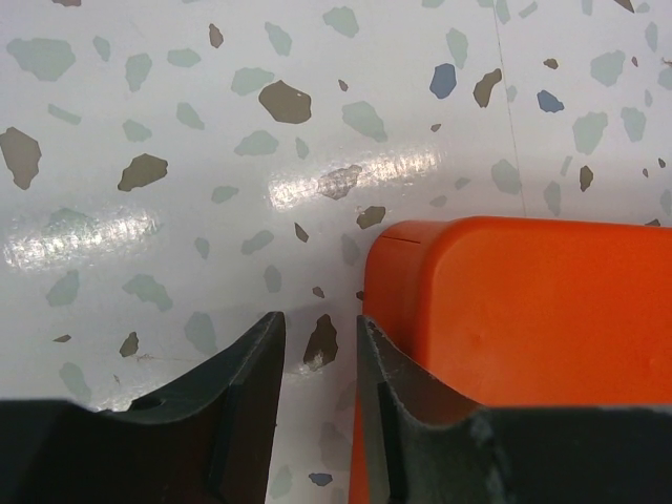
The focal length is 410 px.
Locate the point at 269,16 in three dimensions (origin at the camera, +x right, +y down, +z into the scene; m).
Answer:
(-0.029, -0.094, 0.160)

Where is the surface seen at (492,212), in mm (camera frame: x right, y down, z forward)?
(71, -20, 194)

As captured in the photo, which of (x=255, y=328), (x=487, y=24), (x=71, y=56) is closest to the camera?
(x=255, y=328)

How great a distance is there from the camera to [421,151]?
0.182 meters

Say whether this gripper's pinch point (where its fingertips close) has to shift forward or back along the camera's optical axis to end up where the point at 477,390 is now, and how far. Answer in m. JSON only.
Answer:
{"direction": "back", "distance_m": 0.019}

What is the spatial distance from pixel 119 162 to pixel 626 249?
0.599ft

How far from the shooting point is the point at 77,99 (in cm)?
14.6

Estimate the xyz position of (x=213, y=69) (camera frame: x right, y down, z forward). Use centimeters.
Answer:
(-5.0, -7.1, 15.7)

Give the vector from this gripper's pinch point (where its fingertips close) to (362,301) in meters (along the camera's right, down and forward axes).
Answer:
(0.017, -0.004, 0.034)

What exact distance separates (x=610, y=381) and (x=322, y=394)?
4.36 inches

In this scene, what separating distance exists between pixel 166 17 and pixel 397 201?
11.5cm

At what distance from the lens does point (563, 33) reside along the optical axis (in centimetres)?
19.3

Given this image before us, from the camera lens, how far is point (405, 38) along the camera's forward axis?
0.174 m

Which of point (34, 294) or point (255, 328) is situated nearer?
point (255, 328)

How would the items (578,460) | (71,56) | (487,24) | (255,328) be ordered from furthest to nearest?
1. (487,24)
2. (71,56)
3. (255,328)
4. (578,460)

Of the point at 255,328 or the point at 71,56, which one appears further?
the point at 71,56

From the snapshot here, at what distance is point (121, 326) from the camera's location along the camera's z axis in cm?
15.8

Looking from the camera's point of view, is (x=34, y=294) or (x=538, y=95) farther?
(x=538, y=95)

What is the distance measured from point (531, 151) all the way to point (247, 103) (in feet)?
0.438

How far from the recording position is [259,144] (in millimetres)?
164

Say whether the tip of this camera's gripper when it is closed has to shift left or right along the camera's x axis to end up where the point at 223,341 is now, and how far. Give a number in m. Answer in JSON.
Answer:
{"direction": "left", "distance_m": 0.041}

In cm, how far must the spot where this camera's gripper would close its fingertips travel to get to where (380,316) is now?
2.5

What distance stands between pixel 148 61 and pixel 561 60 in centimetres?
18.4

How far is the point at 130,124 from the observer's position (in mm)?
152

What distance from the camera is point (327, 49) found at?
0.547 ft

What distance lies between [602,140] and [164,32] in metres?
0.207

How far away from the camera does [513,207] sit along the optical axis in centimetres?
19.6
